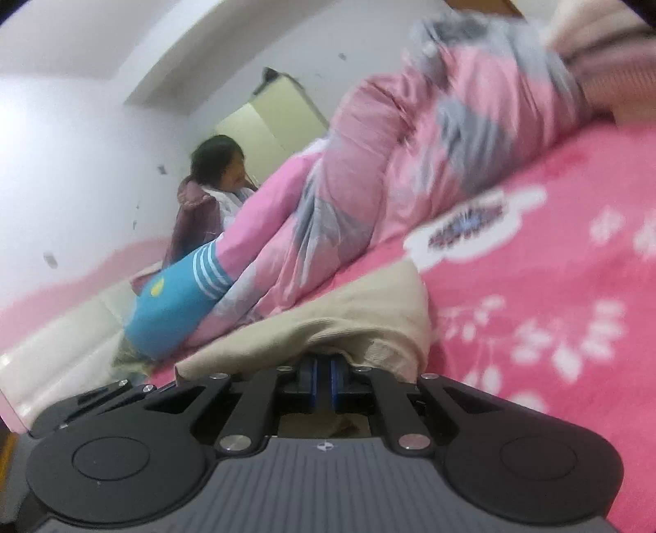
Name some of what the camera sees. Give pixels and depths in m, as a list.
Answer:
- person [217,181]: 1.088 m

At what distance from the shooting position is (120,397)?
0.14 metres

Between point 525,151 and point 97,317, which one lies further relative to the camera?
point 97,317

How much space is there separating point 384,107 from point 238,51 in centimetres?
248.3

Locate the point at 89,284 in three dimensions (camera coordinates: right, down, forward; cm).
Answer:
(-103.6, 1.2, 107.2)

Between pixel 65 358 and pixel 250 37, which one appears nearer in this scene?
pixel 65 358

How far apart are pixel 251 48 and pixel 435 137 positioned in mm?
2588

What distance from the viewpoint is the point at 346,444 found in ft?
0.19

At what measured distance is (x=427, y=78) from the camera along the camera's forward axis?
567 millimetres

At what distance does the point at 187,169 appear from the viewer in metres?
2.10

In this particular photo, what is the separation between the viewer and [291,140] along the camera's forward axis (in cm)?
203.8

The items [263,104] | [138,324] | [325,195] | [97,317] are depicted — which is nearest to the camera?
[325,195]

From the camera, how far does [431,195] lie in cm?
48.3

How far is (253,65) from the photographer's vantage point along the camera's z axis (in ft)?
7.13

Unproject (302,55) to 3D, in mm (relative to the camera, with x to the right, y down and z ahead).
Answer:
(-189, -1905, 2084)

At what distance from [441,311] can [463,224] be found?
21.7cm

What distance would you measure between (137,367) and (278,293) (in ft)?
2.12

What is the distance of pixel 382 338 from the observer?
0.14 meters
